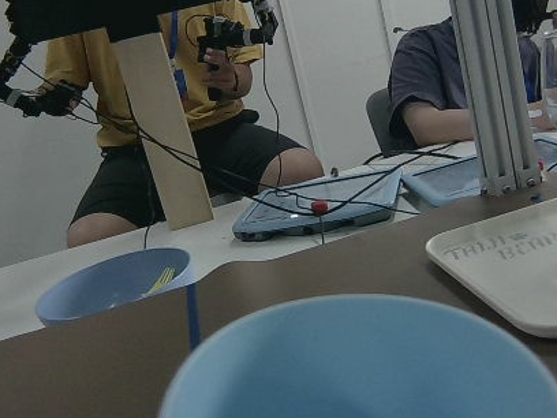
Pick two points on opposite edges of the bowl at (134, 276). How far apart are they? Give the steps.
Real size ≈ 20.4 cm
Edges: (35, 307), (189, 258)
Apparent size = √((189 - 35)² + (307 - 258)²) = 162 px
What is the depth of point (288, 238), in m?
0.92
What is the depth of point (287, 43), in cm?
256.6
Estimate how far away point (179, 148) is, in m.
1.07
